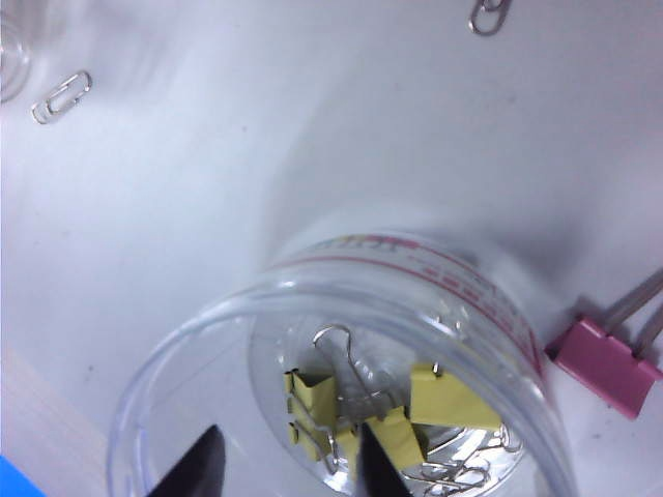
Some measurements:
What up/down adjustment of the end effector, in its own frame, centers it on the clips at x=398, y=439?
0.049 metres down in the wrist view.
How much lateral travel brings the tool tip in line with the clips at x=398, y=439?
It comes to 0.028 metres right.
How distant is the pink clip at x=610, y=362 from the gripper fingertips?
The fingertips are 0.090 metres from the pink clip at x=610, y=362.
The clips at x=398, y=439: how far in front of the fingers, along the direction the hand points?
The clips at x=398, y=439 is 0.034 metres ahead.
